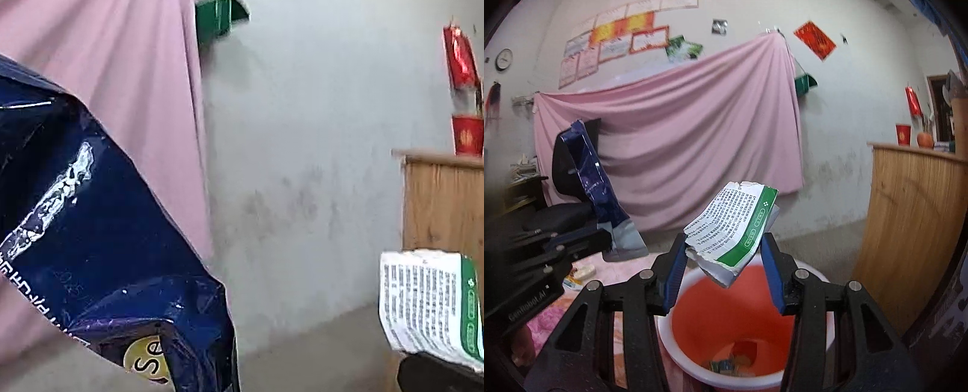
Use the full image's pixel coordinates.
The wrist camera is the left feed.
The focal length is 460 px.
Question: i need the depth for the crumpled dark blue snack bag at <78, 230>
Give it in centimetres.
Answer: 9.6

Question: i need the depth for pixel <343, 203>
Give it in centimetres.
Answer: 172.8

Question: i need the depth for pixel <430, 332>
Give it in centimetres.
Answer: 15.5

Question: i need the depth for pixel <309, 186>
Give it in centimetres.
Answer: 159.7

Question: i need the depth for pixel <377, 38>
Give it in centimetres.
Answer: 185.6

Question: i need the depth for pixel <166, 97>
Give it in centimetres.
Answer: 113.5

